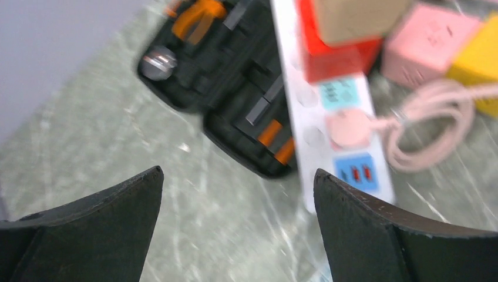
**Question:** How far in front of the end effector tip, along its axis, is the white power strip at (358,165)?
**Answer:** 2.0 inches

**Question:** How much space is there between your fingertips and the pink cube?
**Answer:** 9.4 inches

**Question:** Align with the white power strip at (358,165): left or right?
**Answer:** right

